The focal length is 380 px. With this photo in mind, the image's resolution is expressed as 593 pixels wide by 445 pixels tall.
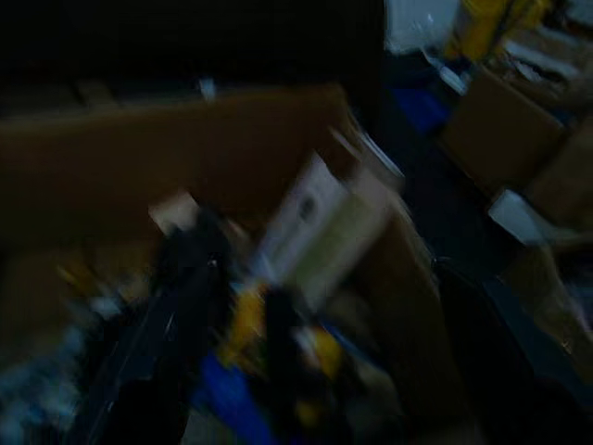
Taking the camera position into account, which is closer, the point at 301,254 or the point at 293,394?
the point at 293,394

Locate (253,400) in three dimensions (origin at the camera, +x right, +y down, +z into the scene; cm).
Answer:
(-3.1, 12.9, 26.8)

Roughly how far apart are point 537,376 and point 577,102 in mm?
981

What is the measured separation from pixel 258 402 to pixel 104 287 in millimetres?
271

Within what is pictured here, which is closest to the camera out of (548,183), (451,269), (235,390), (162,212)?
(451,269)

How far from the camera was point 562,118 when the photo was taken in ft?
2.70

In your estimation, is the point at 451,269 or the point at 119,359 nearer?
the point at 119,359

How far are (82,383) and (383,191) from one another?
291 millimetres

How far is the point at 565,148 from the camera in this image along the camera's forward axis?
0.82 meters

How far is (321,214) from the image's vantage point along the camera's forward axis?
1.098 ft

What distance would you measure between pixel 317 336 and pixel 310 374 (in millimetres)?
32

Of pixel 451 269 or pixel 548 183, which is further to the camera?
pixel 548 183

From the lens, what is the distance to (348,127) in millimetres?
343

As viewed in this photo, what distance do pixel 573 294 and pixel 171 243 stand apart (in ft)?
1.61

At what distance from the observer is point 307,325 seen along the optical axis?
32.1cm

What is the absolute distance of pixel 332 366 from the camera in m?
0.31

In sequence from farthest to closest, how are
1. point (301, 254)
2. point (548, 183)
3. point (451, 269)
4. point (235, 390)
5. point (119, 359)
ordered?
point (548, 183) > point (301, 254) > point (235, 390) > point (451, 269) > point (119, 359)

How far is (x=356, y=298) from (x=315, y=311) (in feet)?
0.19

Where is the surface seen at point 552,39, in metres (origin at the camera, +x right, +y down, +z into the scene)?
(0.559, -0.393, 0.829)

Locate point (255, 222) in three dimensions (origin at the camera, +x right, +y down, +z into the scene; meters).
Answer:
(-0.054, 0.005, 0.488)

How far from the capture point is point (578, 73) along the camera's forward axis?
0.80 m

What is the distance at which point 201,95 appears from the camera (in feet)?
1.18

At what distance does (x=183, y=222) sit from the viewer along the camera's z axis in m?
0.42
